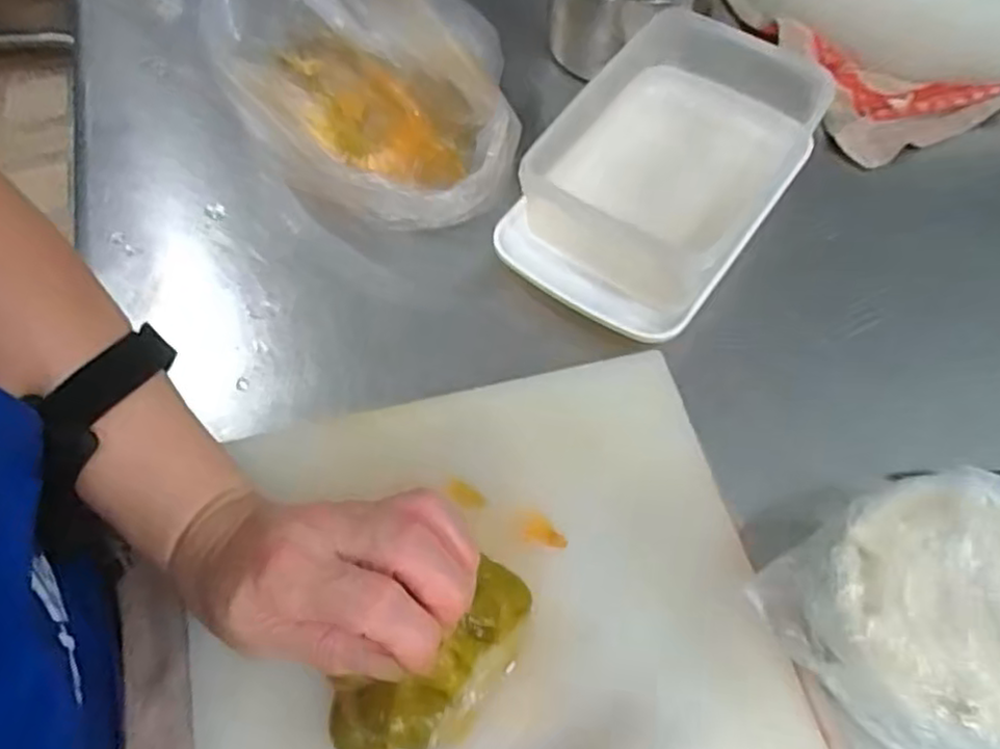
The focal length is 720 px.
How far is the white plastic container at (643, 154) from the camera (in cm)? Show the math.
Edges: (755, 38), (563, 304)
Real size ~ 20.7 cm
Size in pixels = sqrt((755 - 563)**2 + (304 - 38)**2) = 328 px
Distance = focal length * real size / size in pixels = 720 * 20.7 / 328 = 45.4 cm
